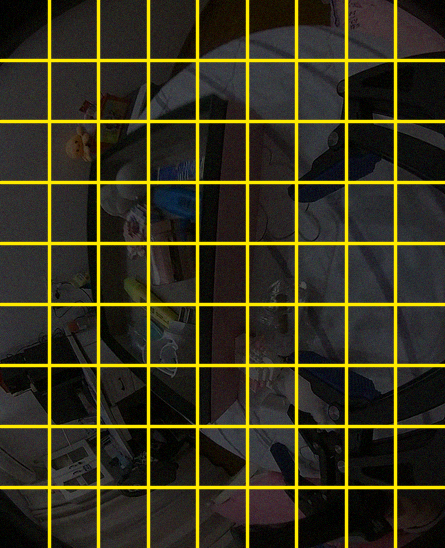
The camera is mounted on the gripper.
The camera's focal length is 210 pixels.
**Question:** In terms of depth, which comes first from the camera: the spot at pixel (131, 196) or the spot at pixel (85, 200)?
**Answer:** the spot at pixel (131, 196)

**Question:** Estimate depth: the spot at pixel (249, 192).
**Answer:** approximately 5.6 inches

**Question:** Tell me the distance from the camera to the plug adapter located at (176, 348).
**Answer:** approximately 7.0 inches

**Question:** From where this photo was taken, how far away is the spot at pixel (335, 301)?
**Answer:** approximately 5.4 inches

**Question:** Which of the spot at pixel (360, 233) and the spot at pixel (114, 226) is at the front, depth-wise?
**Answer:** the spot at pixel (360, 233)

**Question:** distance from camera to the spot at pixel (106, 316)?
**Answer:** approximately 11.5 inches

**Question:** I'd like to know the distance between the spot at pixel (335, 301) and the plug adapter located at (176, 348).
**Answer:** approximately 5.4 inches

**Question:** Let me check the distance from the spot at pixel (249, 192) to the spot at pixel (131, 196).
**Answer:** approximately 5.5 inches

